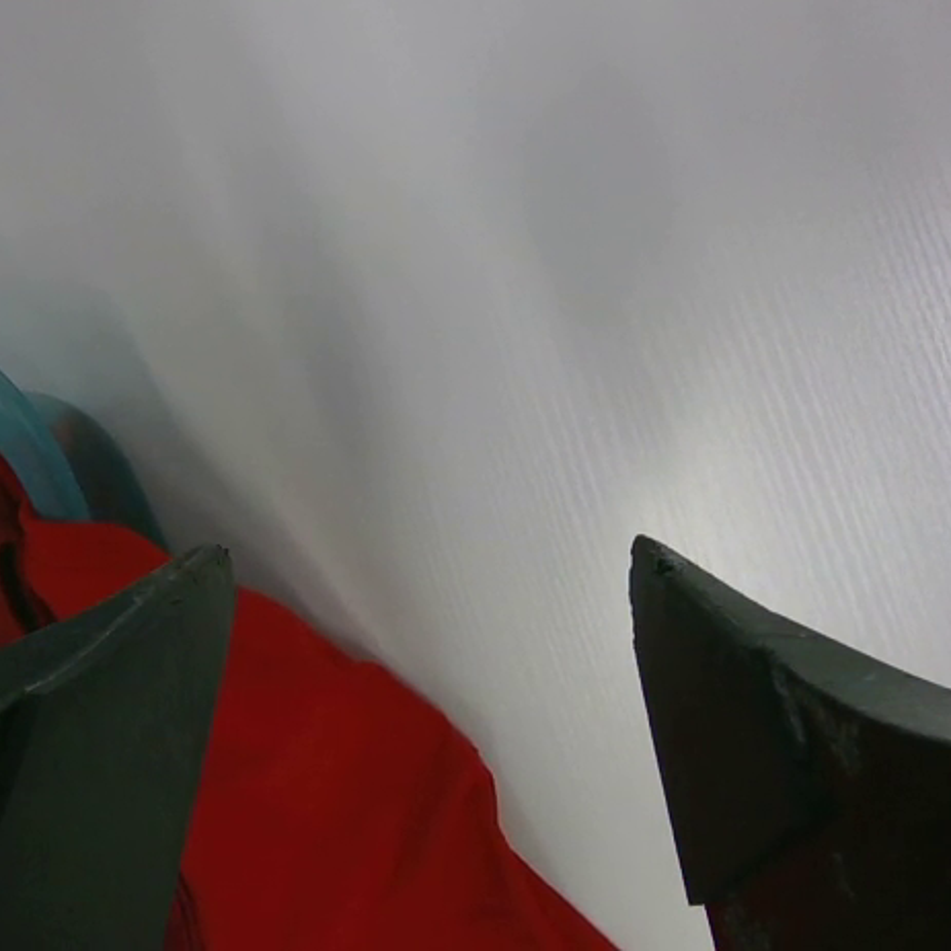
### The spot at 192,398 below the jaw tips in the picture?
No

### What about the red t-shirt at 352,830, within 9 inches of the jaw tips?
Yes

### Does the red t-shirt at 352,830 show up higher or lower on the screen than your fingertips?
Lower

